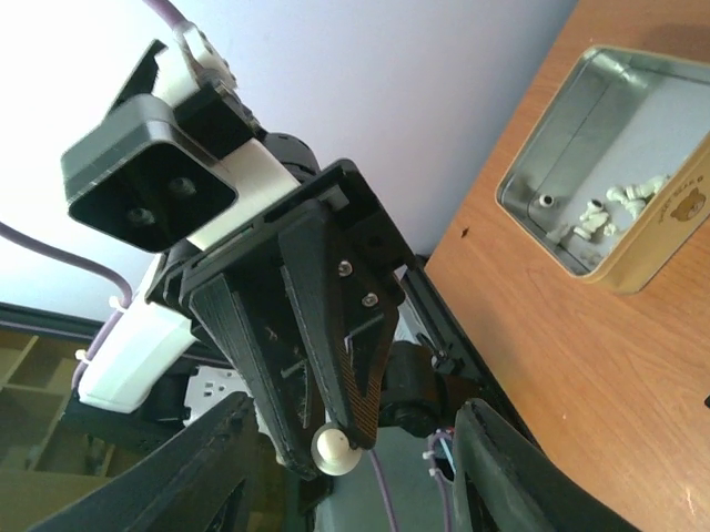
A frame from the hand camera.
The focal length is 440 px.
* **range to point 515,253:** 52.9 centimeters
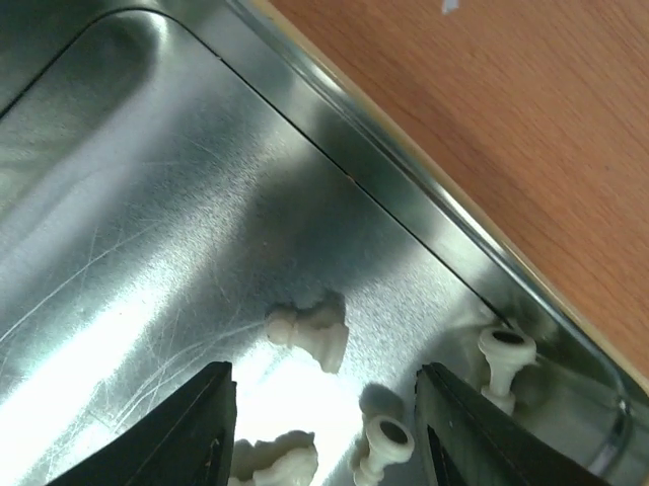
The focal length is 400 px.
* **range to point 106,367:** 12.2 centimeters
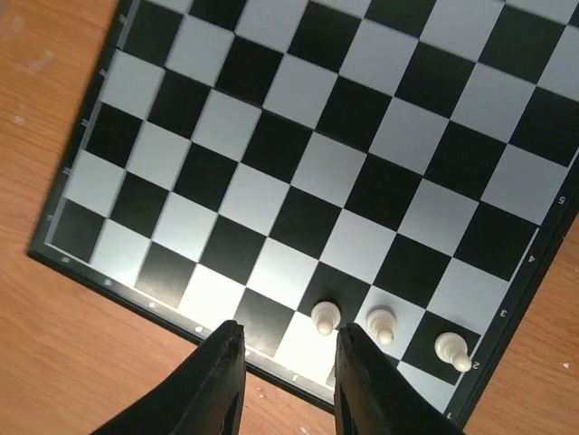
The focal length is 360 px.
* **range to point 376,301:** 19.3 centimeters
